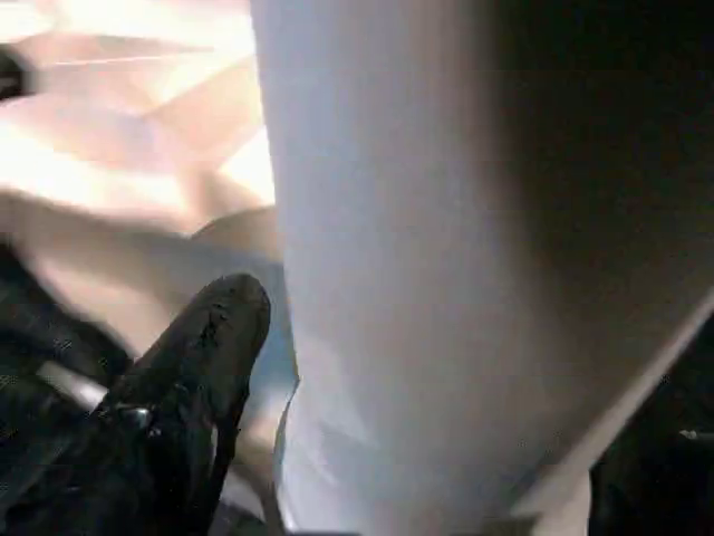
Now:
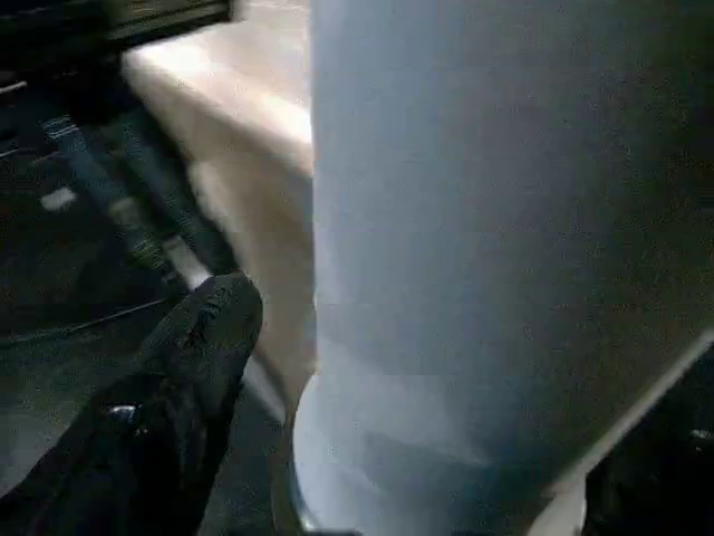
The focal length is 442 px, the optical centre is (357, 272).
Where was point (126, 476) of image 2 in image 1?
on the gripper
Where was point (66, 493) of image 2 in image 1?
on the gripper
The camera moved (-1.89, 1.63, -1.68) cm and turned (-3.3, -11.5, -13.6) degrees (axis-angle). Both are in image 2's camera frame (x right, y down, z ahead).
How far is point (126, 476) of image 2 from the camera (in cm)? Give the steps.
In image 1: it moves with the camera, so can't triangulate
Estimated depth ≈ 5.8 cm
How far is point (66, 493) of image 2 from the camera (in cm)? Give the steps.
In image 1: it moves with the camera, so can't triangulate
Estimated depth ≈ 5.3 cm
